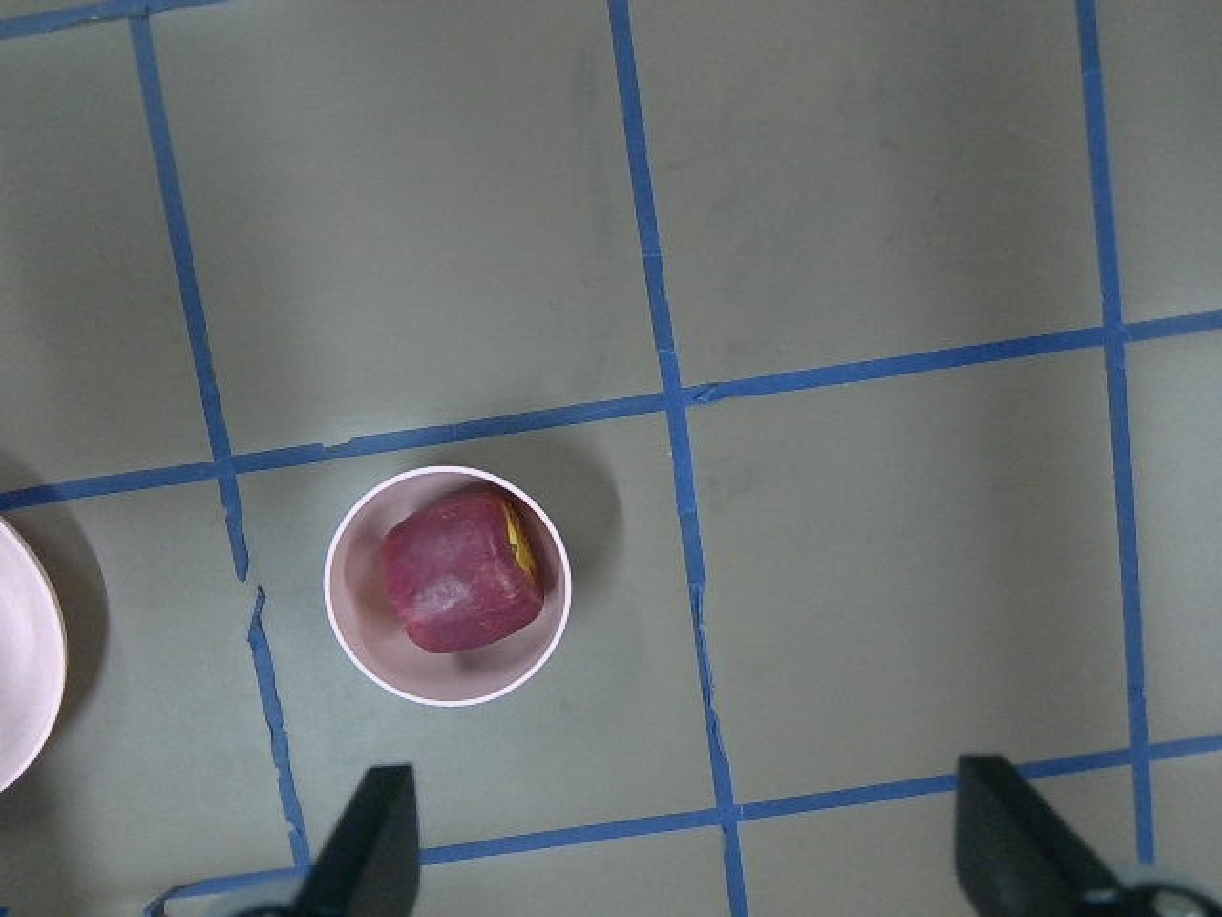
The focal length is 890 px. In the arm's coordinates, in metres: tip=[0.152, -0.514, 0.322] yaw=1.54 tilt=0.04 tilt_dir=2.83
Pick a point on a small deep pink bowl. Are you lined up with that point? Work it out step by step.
Small deep pink bowl: pixel (440, 679)
Spot straight below the gripper: (636, 531)
Gap right in the picture ≈ -0.101 m
Gap up in the picture ≈ -0.067 m
Picture right, in the arm's axes = (cos(yaw), sin(yaw)) = (cos(1.54), sin(1.54)) = (0.031, 1.000)
Picture up, in the arm's axes = (-sin(yaw), cos(yaw)) = (-1.000, 0.031)
Move = gap right · picture right + gap up · picture up = -0.101 · (0.031, 1.000) + (-0.067) · (-1.000, 0.031) = (0.064, -0.103) m
New position = tip + move = (0.152, -0.514) + (0.064, -0.103) = (0.216, -0.617) m
Distance to move = √(0.064² + (-0.103)²) = 0.121 m
Lined up (within 0.02 m)? 0.121 ≥ 0.02, so no
